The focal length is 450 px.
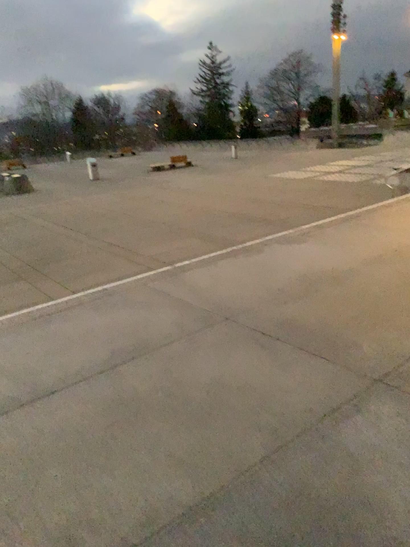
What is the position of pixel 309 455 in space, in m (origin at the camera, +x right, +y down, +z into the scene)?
(0.51, 0.91, 2.21)

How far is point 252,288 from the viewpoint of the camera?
14.9ft

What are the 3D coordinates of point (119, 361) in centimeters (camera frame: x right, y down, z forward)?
(-62, 68, 331)

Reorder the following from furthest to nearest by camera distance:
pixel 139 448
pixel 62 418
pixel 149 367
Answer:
1. pixel 149 367
2. pixel 62 418
3. pixel 139 448

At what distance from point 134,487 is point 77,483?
29cm

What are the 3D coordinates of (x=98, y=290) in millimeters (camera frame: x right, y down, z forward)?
(-1137, 248, 4875)

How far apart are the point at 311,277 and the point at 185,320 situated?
151 centimetres

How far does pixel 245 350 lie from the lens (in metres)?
3.31

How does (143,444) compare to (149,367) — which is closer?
(143,444)

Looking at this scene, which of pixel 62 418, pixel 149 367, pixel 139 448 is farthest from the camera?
pixel 149 367

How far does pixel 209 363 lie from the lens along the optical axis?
317 centimetres

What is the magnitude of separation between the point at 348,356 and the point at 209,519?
5.15 ft

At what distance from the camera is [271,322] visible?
373cm

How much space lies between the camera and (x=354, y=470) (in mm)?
2090

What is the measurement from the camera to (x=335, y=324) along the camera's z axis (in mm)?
3564

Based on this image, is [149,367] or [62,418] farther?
[149,367]

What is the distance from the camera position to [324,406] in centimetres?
257

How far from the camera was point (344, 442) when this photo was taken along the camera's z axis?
227 centimetres

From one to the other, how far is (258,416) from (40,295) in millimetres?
3180

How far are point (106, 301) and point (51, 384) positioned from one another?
154 cm

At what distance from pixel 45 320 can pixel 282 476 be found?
111 inches

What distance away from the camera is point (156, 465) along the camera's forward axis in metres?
2.24
